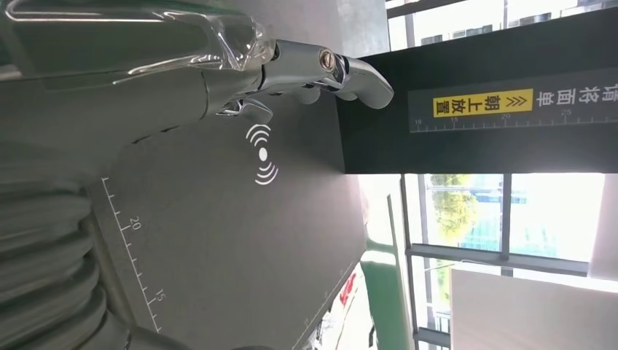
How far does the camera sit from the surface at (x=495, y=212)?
314.3 cm
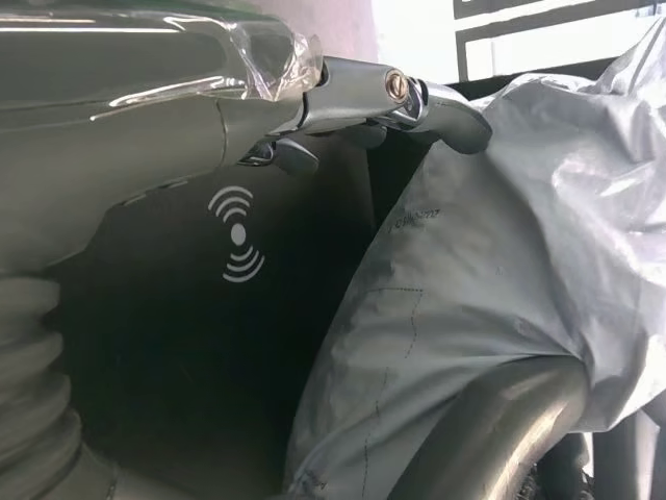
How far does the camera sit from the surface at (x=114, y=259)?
20.3 cm
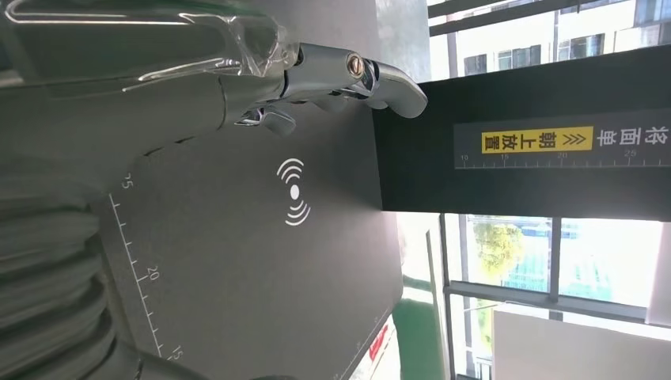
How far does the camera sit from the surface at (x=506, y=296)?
316.8 cm
